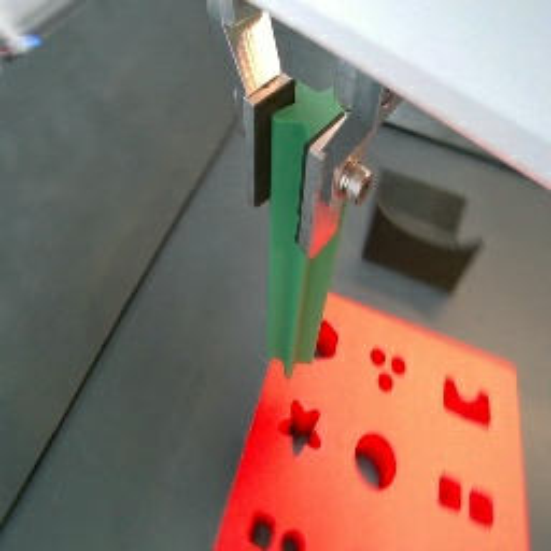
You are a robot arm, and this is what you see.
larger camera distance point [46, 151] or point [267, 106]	point [46, 151]
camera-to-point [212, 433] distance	33.7 centimetres
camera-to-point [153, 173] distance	43.6 centimetres
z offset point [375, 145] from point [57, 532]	25.5 centimetres
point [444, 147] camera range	55.3 centimetres
